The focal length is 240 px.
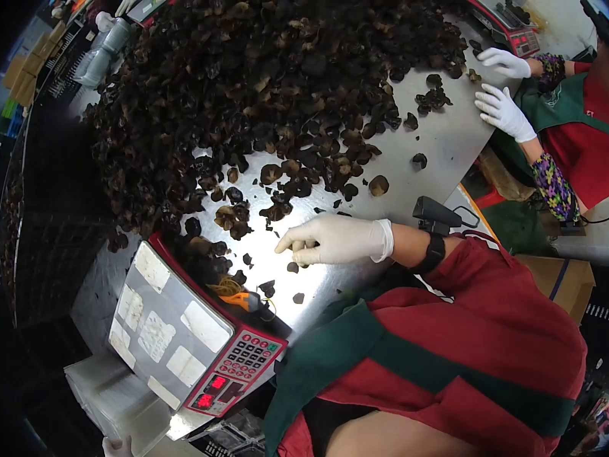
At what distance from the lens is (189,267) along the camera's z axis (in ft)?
1.296

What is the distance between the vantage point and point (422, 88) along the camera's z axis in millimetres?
403

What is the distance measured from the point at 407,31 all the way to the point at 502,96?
27.1 centimetres

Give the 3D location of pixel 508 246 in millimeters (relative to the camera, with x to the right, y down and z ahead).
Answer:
(1909, 180, 1573)

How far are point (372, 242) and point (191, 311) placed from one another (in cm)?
28.4

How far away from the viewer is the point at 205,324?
0.314 m

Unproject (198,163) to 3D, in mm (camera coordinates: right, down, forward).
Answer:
(-212, -127, 417)

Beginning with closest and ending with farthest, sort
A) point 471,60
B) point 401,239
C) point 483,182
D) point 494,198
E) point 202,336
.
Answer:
point 401,239 → point 202,336 → point 471,60 → point 494,198 → point 483,182

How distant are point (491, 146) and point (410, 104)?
0.475 m

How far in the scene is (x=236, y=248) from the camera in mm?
422

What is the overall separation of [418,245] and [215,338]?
322 millimetres

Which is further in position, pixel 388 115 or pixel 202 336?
pixel 388 115

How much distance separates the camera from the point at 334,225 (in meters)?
0.287

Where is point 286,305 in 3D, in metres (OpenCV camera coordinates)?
(-0.034, 0.141, 0.416)

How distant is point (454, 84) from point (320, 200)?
0.443m

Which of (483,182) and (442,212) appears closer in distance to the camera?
(442,212)

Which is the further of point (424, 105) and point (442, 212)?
point (424, 105)

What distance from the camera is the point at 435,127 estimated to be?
39.5cm

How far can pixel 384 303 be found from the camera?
285 millimetres

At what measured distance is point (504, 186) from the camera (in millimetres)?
627

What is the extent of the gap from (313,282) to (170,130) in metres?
0.407

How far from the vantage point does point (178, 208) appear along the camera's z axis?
0.415 meters

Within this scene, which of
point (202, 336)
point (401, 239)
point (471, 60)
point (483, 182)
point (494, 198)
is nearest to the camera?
point (401, 239)
